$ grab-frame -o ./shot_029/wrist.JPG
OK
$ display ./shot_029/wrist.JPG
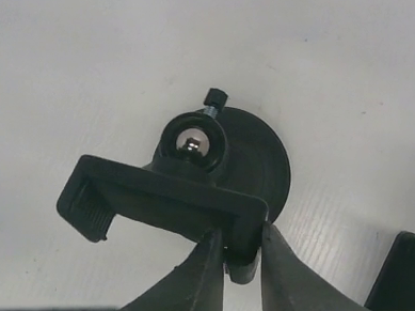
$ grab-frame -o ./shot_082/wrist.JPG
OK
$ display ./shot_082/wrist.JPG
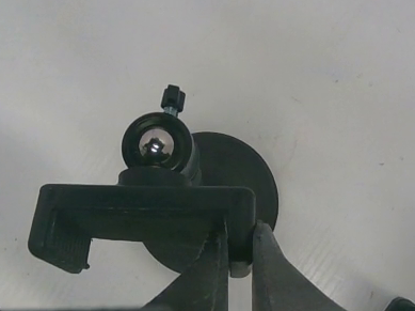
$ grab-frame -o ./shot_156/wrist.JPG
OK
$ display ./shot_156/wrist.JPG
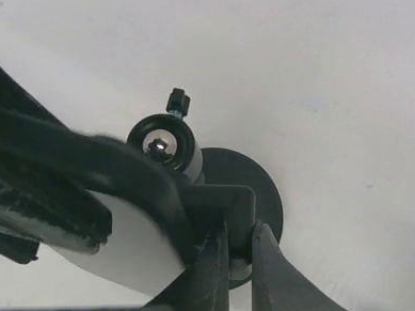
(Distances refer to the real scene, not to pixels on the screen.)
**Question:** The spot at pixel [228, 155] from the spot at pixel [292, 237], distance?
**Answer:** Around 0.082 metres

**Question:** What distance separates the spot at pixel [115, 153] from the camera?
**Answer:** Around 0.103 metres

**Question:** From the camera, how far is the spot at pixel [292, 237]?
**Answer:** Around 0.316 metres

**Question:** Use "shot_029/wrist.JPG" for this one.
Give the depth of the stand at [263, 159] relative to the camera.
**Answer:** Around 0.333 metres

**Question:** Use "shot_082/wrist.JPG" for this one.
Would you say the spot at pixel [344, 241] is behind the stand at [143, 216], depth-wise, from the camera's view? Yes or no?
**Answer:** Yes

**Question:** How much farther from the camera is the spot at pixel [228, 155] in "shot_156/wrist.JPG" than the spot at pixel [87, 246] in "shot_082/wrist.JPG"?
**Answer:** 0.174 metres

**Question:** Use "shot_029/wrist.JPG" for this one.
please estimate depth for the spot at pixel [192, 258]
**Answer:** Around 0.110 metres

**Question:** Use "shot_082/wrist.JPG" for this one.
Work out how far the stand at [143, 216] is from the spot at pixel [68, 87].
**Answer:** Around 0.261 metres

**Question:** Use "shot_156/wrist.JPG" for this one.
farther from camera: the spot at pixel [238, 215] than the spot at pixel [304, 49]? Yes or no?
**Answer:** No

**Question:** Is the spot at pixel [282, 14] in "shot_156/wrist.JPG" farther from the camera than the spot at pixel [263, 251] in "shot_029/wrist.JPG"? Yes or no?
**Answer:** Yes

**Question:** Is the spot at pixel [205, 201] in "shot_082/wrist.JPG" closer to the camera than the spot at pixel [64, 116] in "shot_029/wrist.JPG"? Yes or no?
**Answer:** Yes

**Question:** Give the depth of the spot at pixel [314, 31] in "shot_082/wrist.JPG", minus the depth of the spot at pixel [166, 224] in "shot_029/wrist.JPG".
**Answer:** 0.189 metres

